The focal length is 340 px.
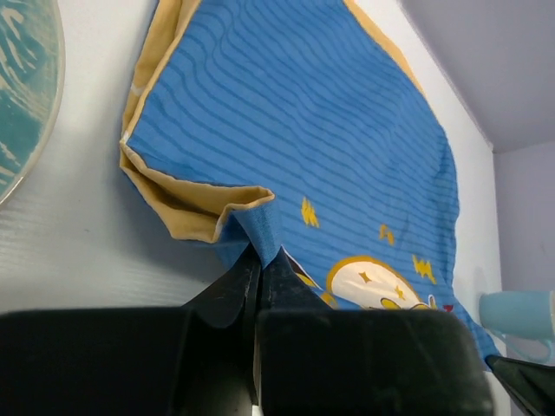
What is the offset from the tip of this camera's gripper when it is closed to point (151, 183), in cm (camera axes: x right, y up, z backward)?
(-5.7, 3.1, -1.5)

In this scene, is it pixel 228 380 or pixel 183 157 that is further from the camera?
pixel 183 157

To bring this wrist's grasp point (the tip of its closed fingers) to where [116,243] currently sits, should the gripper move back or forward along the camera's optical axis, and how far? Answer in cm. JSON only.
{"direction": "forward", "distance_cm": 2.4}

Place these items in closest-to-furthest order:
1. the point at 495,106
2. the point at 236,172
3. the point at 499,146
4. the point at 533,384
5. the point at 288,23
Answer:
the point at 236,172 → the point at 288,23 → the point at 533,384 → the point at 495,106 → the point at 499,146

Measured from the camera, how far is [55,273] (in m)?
0.15

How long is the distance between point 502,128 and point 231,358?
3.018 feet

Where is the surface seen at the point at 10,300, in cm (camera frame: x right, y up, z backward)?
(-11.2, -3.7, -14.0)

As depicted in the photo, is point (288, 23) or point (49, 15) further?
point (288, 23)

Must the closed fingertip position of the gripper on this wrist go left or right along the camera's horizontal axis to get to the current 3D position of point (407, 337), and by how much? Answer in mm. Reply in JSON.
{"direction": "right", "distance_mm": 18}

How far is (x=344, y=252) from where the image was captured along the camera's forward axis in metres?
0.30

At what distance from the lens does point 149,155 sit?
183mm

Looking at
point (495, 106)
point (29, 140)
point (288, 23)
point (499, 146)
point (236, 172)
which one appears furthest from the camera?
point (499, 146)

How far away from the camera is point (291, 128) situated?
27.4cm

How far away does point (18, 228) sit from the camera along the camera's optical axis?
145 millimetres

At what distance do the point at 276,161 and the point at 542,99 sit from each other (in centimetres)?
70.5

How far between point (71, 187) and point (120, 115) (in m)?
0.05

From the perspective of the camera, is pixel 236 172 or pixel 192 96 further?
pixel 236 172

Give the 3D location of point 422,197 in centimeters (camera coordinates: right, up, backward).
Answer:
(18.7, 2.1, -44.3)

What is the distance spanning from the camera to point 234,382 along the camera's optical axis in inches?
2.47

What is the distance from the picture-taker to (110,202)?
17.4cm

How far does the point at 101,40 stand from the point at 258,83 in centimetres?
10.7

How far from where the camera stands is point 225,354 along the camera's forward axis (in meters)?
0.05

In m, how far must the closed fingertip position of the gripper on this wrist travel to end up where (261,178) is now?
0.10

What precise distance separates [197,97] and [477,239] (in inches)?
24.57

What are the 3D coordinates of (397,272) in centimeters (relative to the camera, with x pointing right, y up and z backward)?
(12.7, -6.4, -36.6)

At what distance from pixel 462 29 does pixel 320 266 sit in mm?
525

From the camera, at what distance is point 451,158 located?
50.5cm
